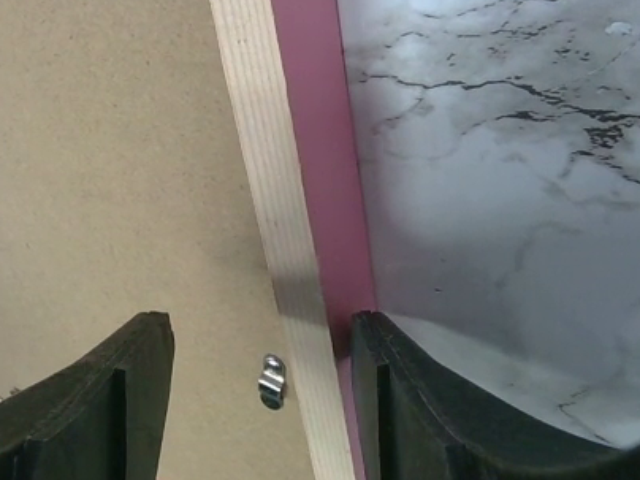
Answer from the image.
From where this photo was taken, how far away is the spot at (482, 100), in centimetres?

11.8 centimetres

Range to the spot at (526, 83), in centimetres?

11.2 centimetres

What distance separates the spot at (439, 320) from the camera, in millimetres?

152 millimetres

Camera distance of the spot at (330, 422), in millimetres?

157 millimetres

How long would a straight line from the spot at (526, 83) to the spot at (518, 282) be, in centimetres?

4.3 centimetres

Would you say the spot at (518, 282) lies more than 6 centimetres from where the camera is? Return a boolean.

true

